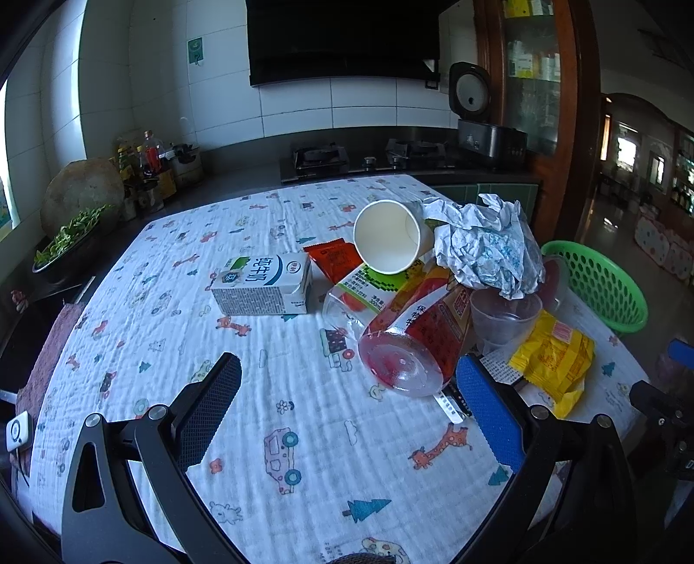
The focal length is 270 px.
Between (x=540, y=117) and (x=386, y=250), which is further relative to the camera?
(x=540, y=117)

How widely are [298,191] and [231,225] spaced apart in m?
0.210

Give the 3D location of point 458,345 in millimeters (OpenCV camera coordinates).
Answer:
(81, 48, 183)

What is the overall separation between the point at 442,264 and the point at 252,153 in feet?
3.806

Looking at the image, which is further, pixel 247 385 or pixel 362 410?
pixel 247 385

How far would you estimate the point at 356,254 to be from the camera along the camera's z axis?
33.9cm

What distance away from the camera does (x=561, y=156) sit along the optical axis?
2.609 ft

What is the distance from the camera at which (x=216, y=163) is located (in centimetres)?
104.5

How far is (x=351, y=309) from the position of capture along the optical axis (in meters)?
0.233

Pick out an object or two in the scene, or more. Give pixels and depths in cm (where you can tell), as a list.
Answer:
- white paper cup (391, 242): 24.9 cm
- crumpled silver foil wrapper (486, 251): 18.6 cm
- white milk carton (265, 283): 26.7 cm
- clear plastic juice bottles (412, 334)
- cloth-covered tabletop (269, 434): 17.8 cm
- orange sachet (334, 260): 32.6 cm

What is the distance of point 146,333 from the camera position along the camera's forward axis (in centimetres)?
26.6

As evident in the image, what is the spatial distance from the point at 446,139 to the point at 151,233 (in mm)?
1418

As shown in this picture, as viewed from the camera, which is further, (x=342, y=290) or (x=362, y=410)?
(x=342, y=290)

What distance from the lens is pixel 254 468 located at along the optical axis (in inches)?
6.06

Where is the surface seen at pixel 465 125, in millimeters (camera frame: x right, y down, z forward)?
(510, -676, 950)

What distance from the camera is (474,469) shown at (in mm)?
143

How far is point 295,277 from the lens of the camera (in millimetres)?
274

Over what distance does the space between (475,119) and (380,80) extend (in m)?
0.493
